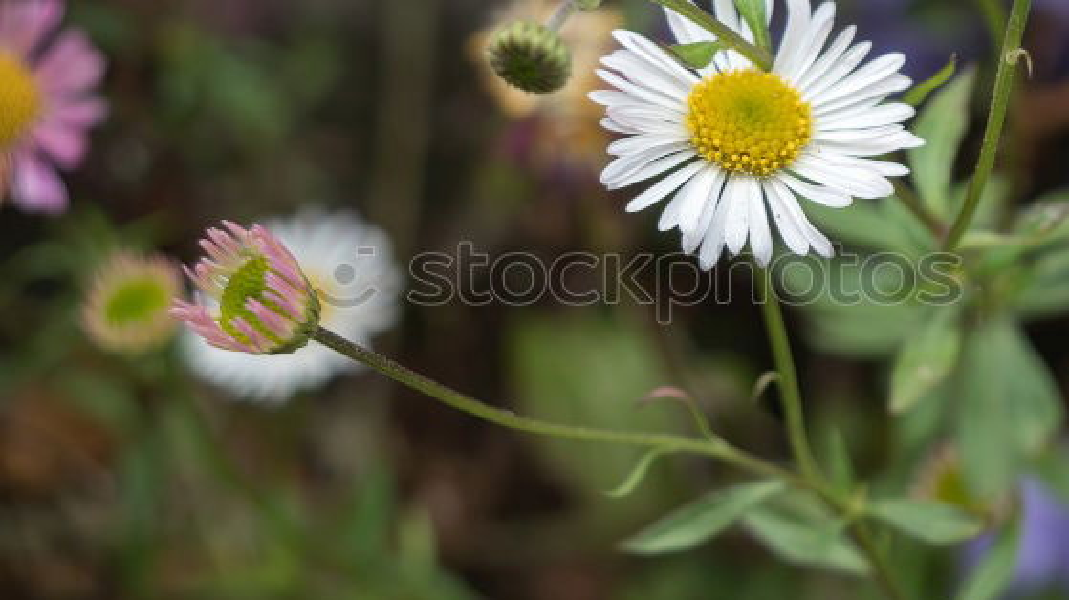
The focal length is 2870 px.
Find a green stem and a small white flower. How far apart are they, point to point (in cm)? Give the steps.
Green stem: pixel (536, 423), depth ≈ 18.1 cm
Small white flower: pixel (754, 130), depth ≈ 18.2 cm
Gap across the image ≈ 2.3 cm
Depth gap = 18.2 − 18.1 = 0.1 cm
Distance = √(gap across the image² + depth gap²) = √(2.3² + 0.1²) = 2.3 cm
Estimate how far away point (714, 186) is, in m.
0.181
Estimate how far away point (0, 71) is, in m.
0.239
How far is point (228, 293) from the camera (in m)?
0.184
